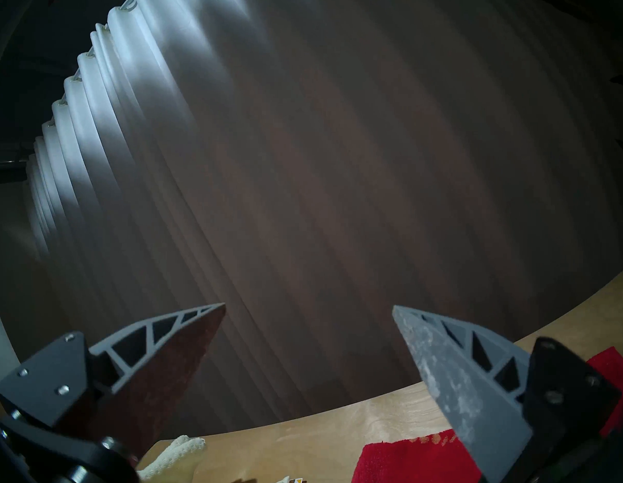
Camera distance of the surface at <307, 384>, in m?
about 1.046 m
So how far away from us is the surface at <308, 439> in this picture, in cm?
about 37.5 cm
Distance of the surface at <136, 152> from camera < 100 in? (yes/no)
yes
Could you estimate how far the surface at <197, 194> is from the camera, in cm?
about 104.8 cm
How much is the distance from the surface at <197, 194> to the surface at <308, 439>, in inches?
about 38.6 in
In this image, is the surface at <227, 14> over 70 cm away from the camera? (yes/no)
yes
